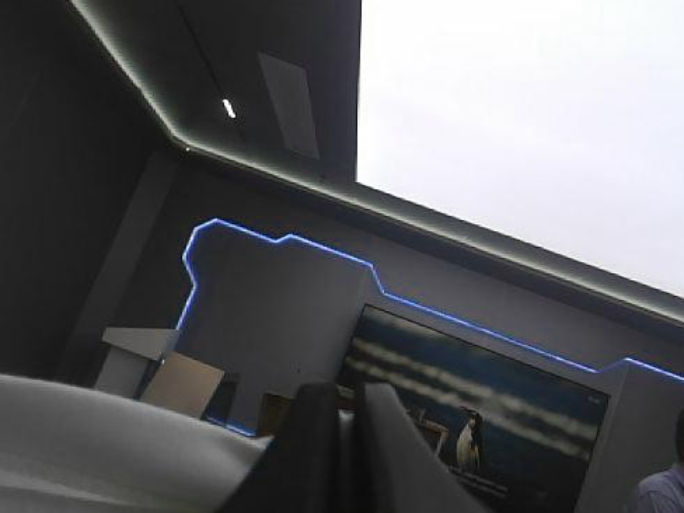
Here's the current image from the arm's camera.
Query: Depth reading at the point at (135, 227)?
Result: Somewhere near 4.85 m.
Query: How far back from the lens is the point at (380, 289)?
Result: Estimated at 4.74 m.
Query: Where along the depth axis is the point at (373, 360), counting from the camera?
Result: 4.69 m from the camera.
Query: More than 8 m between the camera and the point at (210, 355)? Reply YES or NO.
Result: NO
